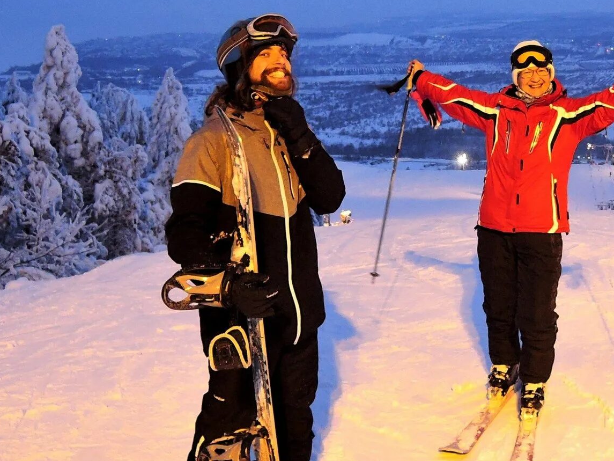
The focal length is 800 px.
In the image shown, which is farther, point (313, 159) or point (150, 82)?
point (150, 82)

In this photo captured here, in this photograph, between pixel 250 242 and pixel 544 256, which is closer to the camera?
pixel 250 242

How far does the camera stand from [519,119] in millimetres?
4669

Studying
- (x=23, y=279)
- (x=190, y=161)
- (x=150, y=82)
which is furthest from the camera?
(x=150, y=82)

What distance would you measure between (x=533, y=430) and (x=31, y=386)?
354cm

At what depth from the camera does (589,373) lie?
559cm

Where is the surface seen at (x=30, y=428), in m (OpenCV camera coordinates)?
(-1.67, 1.20, 5.34)

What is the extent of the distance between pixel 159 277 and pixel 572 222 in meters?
5.38

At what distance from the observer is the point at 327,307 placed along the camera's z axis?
7524 mm

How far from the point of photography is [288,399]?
372 cm

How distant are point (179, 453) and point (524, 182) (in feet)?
8.31

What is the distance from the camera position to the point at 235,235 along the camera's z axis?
339 centimetres

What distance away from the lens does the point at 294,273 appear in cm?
355

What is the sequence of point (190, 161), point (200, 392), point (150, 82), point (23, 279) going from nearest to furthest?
point (190, 161) → point (200, 392) → point (23, 279) → point (150, 82)

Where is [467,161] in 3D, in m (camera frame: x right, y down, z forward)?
(2.70, -1.16, 13.20)

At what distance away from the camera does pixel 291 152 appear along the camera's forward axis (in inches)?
136

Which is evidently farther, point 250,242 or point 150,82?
point 150,82

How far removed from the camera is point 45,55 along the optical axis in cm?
2534

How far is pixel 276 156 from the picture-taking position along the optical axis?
3.45 metres

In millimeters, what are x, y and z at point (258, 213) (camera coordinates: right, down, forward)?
(-196, -75, 3452)

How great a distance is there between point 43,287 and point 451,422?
5.53 metres

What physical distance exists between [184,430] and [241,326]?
6.59ft

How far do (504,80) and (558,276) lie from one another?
2343 inches
